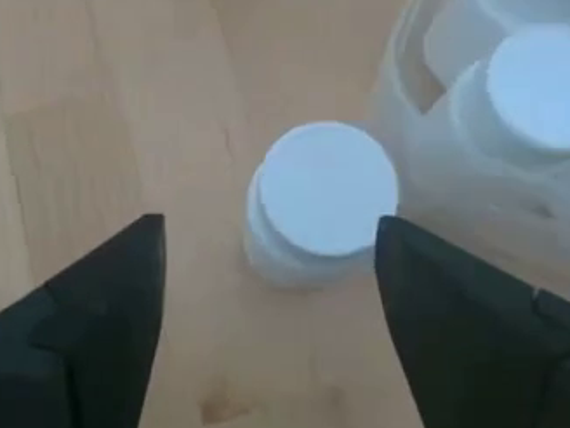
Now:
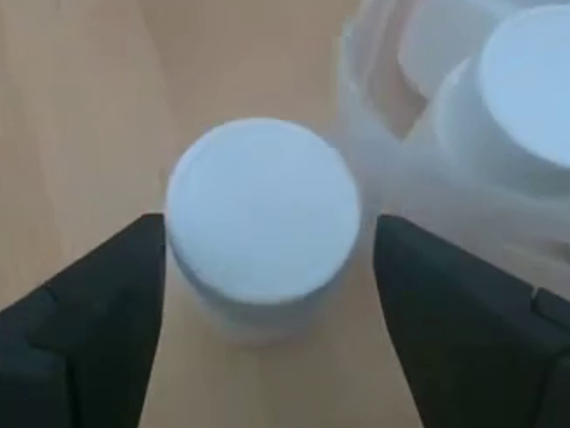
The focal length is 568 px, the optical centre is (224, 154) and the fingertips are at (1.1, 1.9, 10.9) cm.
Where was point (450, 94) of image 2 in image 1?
[464, 88]
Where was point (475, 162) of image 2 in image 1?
[478, 139]
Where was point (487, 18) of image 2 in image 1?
[497, 29]
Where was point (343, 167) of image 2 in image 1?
[385, 157]
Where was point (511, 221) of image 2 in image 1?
[502, 185]
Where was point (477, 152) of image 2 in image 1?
[480, 132]
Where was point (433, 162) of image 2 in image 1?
[447, 136]
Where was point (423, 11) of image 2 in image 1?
[447, 15]
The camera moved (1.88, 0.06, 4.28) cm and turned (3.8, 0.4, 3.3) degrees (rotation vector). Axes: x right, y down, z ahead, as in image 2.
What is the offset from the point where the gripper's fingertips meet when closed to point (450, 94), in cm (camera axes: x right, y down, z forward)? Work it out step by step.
Match in image 1: (464, 88)
Lens distortion: small, but the point shifts too little to triangulate reliably
Depth ≈ 12.1 cm
Right of the camera = (x − centre x) × depth ÷ focal length = (450 − 224) × 12.1 ÷ 568 = 4.8 cm
Down from the camera = (y − centre y) × depth ÷ focal length = (94 − 154) × 12.1 ÷ 568 = -1.3 cm
Offset = (right, down, depth) − fingertips = (4.8, -1.3, 12.1) − (1.1, 1.9, 10.9) = (3.7, -3.2, 1.2) cm
Between the fingers? no
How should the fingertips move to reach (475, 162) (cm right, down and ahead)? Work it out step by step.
Match in image 1: (478, 139)
Lens distortion: small
With the camera's turn undone = (478, 139) rotated by (-3.8, -0.4, -3.3) degrees = (473, 162)
Parallax in x = 473 − 475 = -2 px, too small to triangulate
Depth ≈ 11.7 cm
Right of the camera = (x − centre x) × depth ÷ focal length = (475 − 224) × 11.7 ÷ 568 = 5.2 cm
Down from the camera = (y − centre y) × depth ÷ focal length = (162 − 154) × 11.7 ÷ 568 = 0.2 cm
Offset = (right, down, depth) − fingertips = (5.2, 0.2, 11.7) − (1.1, 1.9, 10.9) = (4.1, -1.7, 0.8) cm
Between the fingers? maybe
